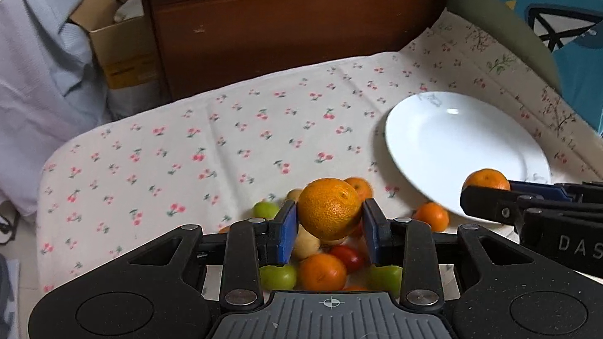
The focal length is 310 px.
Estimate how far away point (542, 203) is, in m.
0.12
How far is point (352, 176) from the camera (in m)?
0.30
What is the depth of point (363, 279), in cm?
22.0
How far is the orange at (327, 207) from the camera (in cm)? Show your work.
True span ~ 3.1 cm
Edge pixels: (303, 189), (354, 227)
Span in pixels = sqrt((354 - 303)**2 + (227 - 189)**2) = 64 px
Depth = focal length * true span / span in pixels = 310 * 3.1 / 64 = 15.0 cm
